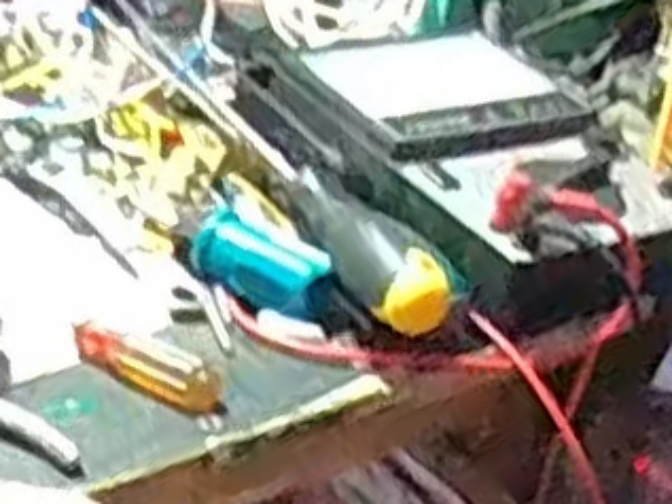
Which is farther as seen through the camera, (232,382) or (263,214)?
(263,214)

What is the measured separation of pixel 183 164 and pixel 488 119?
126mm

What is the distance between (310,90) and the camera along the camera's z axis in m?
0.603

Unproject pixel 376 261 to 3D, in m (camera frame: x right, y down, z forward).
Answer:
(0.014, 0.003, 0.501)

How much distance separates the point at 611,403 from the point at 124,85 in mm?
257

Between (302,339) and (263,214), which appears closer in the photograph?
(302,339)

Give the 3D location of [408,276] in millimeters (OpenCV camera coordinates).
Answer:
(24, 8, 490)

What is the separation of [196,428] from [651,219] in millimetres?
198

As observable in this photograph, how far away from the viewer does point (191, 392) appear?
1.573ft

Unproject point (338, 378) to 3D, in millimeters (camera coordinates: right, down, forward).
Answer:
(1, 43, 505)

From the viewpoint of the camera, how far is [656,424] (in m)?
0.654

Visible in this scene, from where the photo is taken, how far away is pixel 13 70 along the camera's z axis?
0.645 metres

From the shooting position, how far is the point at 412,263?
491 mm

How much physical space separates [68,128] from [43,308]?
0.122m

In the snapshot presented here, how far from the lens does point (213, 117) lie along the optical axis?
0.637m

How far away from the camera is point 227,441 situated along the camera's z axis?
0.468 meters

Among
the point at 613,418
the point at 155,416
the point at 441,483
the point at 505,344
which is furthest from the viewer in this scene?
the point at 613,418

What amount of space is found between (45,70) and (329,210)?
18.5 centimetres

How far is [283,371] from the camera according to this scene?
0.506 meters

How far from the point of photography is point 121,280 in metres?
0.535

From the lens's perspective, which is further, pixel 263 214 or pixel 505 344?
pixel 263 214

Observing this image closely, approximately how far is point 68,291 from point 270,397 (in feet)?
0.288

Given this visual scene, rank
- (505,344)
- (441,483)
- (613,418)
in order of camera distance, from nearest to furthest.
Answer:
(505,344) < (441,483) < (613,418)
